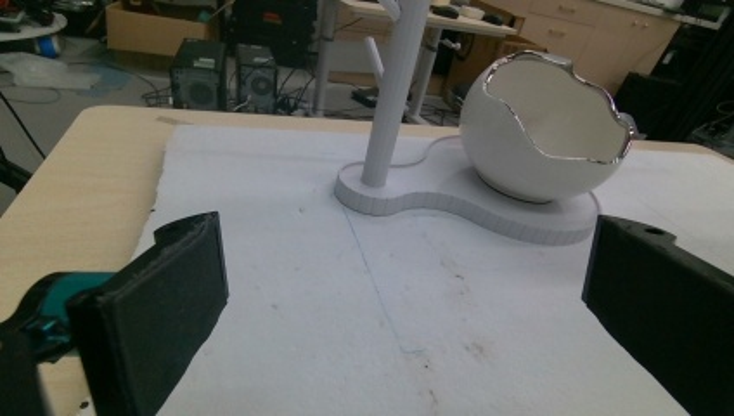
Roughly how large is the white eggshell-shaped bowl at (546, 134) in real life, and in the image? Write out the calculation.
Physical span ≈ 12.5 cm
Edges: (483, 74), (594, 186)
Span in pixels = √((594 - 483)² + (186 - 74)²) = 158 px
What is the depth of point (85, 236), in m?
0.245
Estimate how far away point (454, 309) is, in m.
0.229
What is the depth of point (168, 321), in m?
0.063
